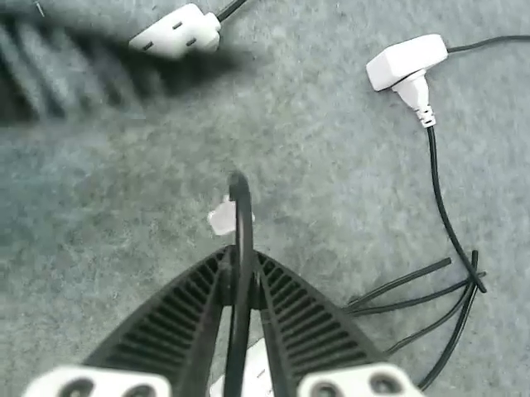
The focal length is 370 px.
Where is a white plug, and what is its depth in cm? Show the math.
Pixel: (185, 29)
Endpoints: (130, 41), (220, 24)
Span in the image = sqrt((220 - 130)**2 + (41 - 24)**2) = 92 px
Real span ~ 5.6 cm
Depth = focal length * real span / span in the image = 370 * 5.6 / 92 = 22.5 cm
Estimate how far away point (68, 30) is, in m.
0.222
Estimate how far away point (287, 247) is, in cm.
24.7
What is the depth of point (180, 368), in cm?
7.8
